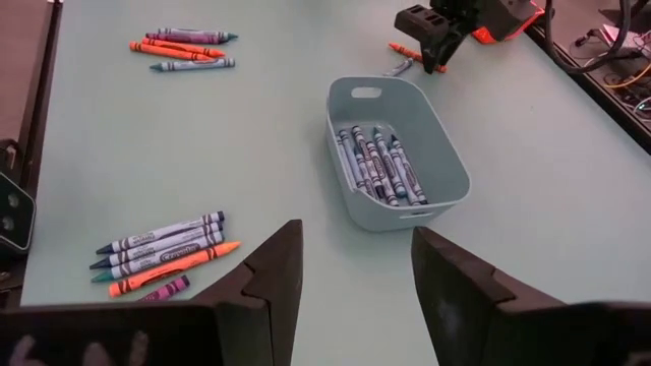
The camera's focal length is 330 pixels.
Identify whether the grey-blue crayons at column 376, row 166 is left or right of the gripper in the image. Right
Forward distance along the approach axis, fingertips to the grey-blue crayons at column 376, row 166? ~8.8 inches
